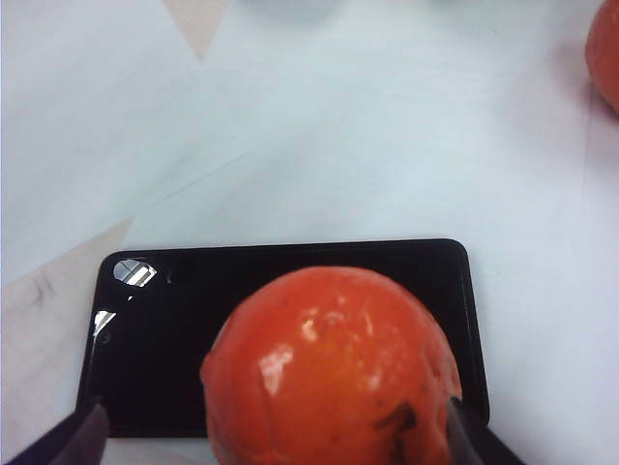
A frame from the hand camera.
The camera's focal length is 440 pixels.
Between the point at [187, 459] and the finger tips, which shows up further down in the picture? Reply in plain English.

The point at [187, 459] is further down in the picture.

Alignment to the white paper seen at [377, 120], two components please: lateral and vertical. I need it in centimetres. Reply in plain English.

The gripper is lined up with the white paper seen at [377, 120] once it moves 3.8 centimeters to the right and 1.0 centimeters up.

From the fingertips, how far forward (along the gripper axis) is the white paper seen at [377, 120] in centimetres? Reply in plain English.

The forward offset of the white paper seen at [377, 120] from the gripper's fingertips along the approach axis is 16.6 centimeters.

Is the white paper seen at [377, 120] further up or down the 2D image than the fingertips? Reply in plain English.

The white paper seen at [377, 120] is further up in the 2D image.

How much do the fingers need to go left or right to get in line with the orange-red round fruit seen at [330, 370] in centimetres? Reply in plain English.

With respect to the gripper tips, the lateral displacement of the orange-red round fruit seen at [330, 370] is 1.2 centimeters to the right.

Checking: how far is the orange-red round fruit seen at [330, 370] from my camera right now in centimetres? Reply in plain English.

From where the picture was taken, the orange-red round fruit seen at [330, 370] is about 11.0 centimeters away.

